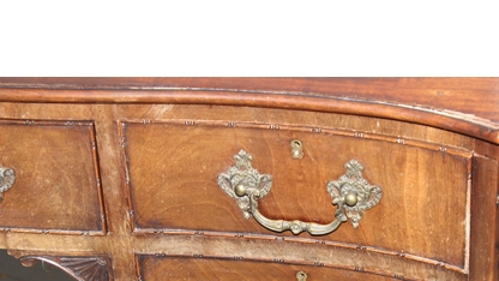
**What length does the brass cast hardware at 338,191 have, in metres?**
0.15

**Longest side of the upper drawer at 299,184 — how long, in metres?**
0.34

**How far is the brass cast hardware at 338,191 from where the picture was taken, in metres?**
1.69

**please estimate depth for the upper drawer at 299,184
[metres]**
1.71

